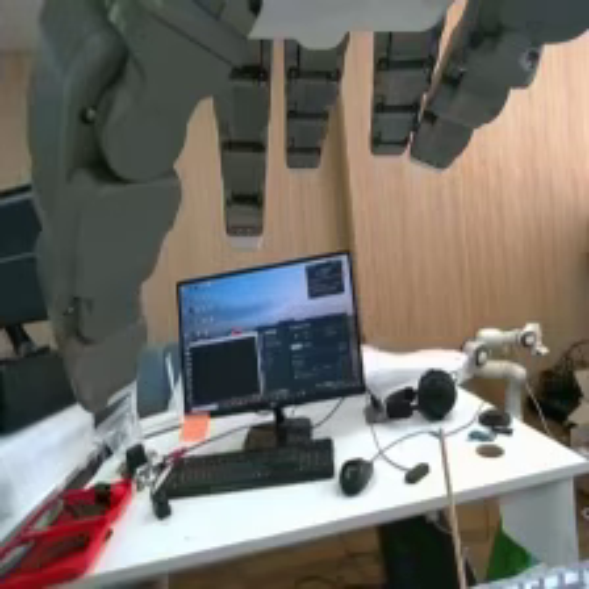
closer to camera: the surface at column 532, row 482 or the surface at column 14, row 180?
the surface at column 532, row 482
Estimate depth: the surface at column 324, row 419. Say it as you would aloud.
four feet
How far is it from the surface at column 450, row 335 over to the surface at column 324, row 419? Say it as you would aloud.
six feet
